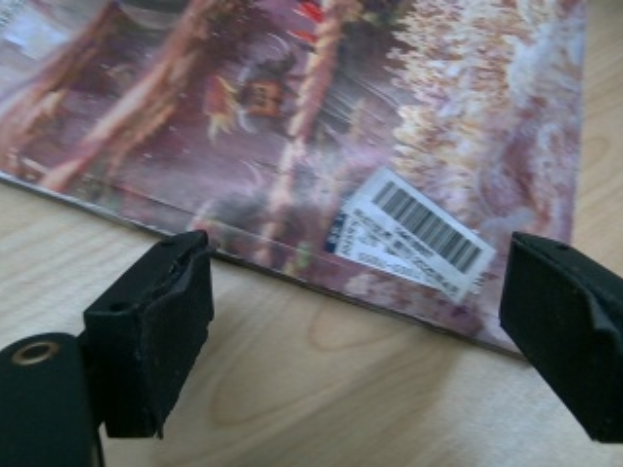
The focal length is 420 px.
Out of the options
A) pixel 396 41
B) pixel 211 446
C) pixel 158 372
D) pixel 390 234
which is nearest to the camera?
pixel 158 372

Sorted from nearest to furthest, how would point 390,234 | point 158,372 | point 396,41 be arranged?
1. point 158,372
2. point 390,234
3. point 396,41

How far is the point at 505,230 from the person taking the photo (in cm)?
12.2

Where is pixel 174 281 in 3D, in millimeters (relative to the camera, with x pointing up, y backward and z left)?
(-8, -74, 24)

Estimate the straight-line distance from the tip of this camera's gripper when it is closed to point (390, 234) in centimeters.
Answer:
1.3

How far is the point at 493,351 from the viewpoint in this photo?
0.113m

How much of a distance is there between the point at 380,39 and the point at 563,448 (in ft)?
0.433

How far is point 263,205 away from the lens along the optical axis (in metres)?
0.116

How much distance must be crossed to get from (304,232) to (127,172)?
0.171 ft

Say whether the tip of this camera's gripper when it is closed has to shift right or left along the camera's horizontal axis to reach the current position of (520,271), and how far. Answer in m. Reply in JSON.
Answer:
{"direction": "right", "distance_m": 0.031}

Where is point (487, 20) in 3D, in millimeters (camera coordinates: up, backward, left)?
(78, -153, -65)

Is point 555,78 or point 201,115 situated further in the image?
point 555,78

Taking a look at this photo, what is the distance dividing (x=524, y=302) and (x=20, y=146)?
13.4 cm

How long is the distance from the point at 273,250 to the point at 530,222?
0.253ft

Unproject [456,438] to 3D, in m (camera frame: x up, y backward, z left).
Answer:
(-0.050, -0.103, -0.036)

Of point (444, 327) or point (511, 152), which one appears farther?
point (511, 152)

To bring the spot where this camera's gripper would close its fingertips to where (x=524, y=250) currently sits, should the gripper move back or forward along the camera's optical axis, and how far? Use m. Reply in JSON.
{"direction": "back", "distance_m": 0.029}

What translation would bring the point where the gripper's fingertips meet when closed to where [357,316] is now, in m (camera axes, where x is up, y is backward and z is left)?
(-0.016, 0.000, -0.001)

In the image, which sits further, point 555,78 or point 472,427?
point 555,78

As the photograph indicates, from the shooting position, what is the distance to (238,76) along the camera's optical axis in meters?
0.132

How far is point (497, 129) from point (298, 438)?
0.109 m

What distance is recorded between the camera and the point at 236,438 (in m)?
0.098

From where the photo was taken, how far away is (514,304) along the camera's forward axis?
87 millimetres

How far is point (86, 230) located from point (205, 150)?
0.128 ft

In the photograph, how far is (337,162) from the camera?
12.3 centimetres

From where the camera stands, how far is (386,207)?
0.120 meters

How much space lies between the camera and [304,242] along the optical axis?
4.47 inches
